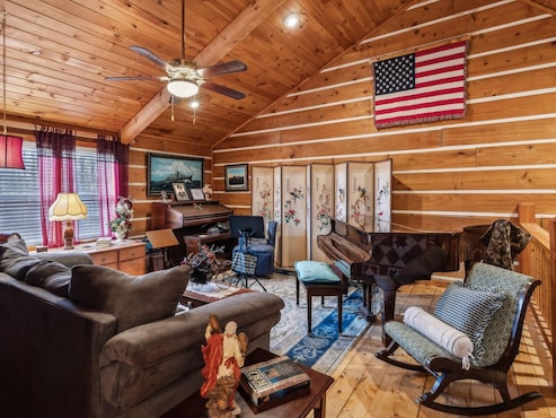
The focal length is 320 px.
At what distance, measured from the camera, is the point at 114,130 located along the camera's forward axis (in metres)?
4.89

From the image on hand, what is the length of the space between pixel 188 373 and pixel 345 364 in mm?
1676

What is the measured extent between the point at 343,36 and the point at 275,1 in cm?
185

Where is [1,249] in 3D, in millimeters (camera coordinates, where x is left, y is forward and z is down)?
(1906, 2051, 276)

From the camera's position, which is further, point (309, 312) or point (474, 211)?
point (474, 211)

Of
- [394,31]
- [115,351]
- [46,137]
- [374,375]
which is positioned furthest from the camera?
[394,31]

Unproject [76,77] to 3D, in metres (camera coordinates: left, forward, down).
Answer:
(2.44, 3.62, -1.59)

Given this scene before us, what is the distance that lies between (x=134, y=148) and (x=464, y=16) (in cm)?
530

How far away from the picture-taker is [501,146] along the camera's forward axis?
14.5ft

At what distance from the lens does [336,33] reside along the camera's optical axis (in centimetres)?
489

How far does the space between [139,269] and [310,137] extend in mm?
3644

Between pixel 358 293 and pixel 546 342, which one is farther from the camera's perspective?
pixel 358 293

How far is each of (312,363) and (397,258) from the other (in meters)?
1.13

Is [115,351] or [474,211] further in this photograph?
[474,211]

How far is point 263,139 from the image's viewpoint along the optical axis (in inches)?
246

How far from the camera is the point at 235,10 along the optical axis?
3.71 m

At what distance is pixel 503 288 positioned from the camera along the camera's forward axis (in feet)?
7.50

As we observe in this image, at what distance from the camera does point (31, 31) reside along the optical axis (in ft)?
9.40

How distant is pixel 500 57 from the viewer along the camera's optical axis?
173 inches

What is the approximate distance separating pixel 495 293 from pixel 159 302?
2.17 metres

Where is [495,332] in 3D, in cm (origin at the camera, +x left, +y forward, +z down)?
(-140, 221, 80)

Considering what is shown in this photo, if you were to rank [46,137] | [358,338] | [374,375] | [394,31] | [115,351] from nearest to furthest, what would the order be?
[115,351] → [374,375] → [358,338] → [46,137] → [394,31]

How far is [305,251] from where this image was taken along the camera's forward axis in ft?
18.4
